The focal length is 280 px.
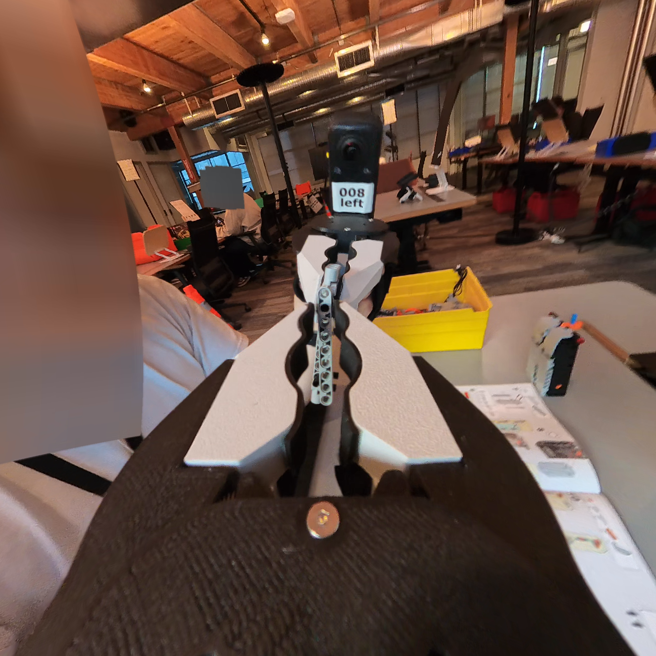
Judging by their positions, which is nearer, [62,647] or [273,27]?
[62,647]

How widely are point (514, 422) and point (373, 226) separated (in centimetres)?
35.6

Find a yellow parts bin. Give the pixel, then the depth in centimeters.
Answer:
(436, 330), 55.5 centimeters

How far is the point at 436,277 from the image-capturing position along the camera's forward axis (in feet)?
2.293

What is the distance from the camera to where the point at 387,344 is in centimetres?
10.1

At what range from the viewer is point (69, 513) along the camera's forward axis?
25.4 centimetres

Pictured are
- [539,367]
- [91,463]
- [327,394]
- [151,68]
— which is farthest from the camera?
[151,68]

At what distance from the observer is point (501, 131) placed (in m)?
3.708

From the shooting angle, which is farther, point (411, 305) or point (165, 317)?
point (411, 305)

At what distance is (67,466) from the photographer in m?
0.264

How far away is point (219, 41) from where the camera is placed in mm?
4312

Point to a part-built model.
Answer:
(554, 355)

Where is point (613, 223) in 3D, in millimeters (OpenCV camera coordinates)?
(2540, -931, 2446)

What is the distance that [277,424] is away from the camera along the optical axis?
0.237 feet

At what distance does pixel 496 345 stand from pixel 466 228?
148.49 inches

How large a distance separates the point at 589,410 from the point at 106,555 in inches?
21.74

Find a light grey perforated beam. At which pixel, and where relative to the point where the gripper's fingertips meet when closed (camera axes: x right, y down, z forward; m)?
[323, 358], offset (-0.001, 0.030, 0.000)

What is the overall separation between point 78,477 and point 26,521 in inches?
1.76

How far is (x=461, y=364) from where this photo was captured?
1.770 feet

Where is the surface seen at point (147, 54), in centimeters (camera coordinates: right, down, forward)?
(-293.5, -446.0, 448.3)
